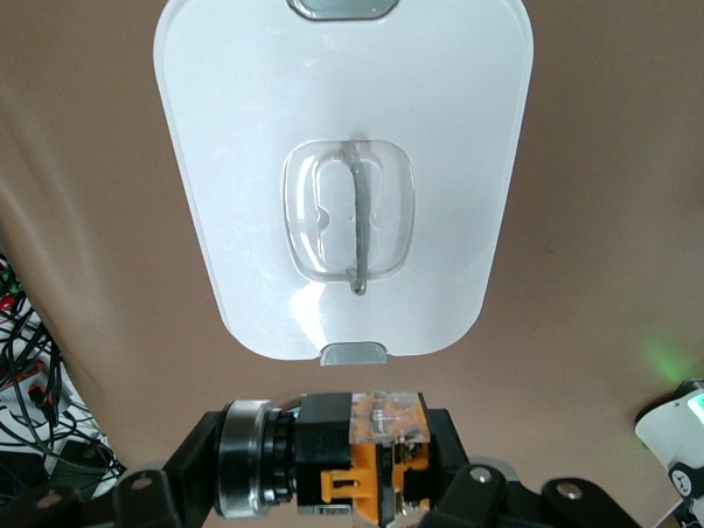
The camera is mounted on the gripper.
1. Need the closer of the spot at pixel (249, 270) and the spot at pixel (253, 411) to the camera. Reply in plain English.
Comparing how far the spot at pixel (249, 270) and the spot at pixel (253, 411) are from the camera, the nearer is the spot at pixel (253, 411).
2. Figure out the depth difference between the spot at pixel (613, 387) and the closer spot at pixel (308, 296)
Reply in plain English.
Compared with the spot at pixel (308, 296), the spot at pixel (613, 387) is farther from the lens by 14.0 inches.
3. Depth estimate for the spot at pixel (642, 327), please. Reply in plain English.
The z-distance from the camera to the spot at pixel (642, 327) is 25.9 inches.
